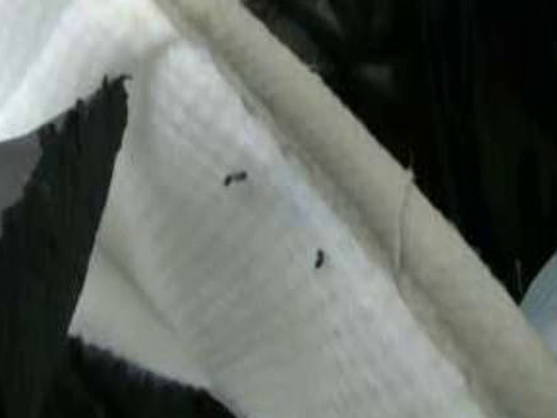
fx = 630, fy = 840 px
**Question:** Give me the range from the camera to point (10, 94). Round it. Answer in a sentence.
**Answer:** From the viewpoint of this photo, point (10, 94) is 15 cm away.

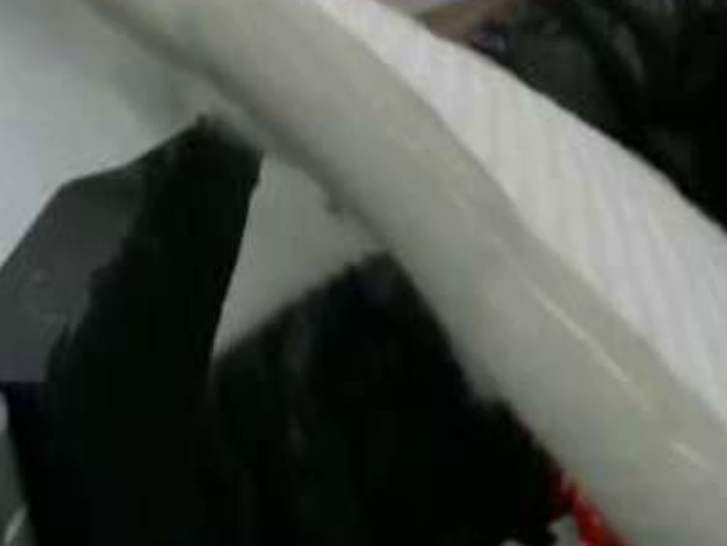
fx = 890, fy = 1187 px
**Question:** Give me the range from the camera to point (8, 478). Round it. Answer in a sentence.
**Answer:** From the viewpoint of this photo, point (8, 478) is 9 cm away.

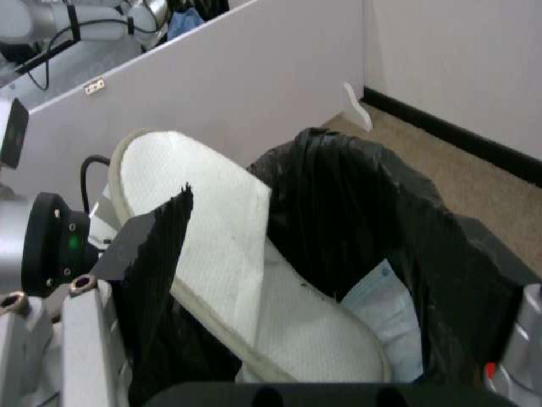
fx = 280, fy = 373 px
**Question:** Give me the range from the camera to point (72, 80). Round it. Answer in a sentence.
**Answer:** From the viewpoint of this photo, point (72, 80) is 90 cm away.

